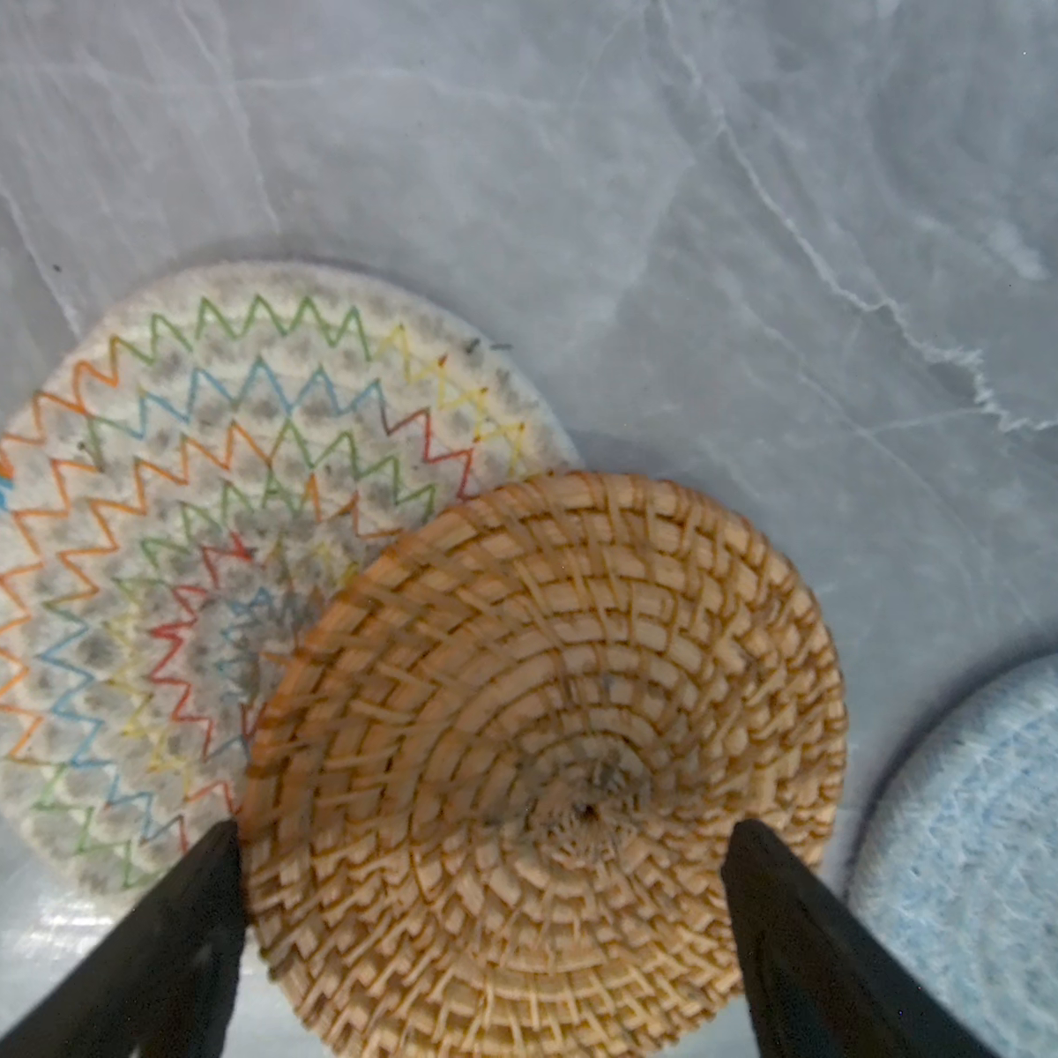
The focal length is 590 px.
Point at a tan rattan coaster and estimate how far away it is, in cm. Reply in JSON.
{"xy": [562, 692], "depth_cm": 9.7}
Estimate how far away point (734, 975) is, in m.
0.108
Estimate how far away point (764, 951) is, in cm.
8.3
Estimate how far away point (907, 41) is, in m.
0.105
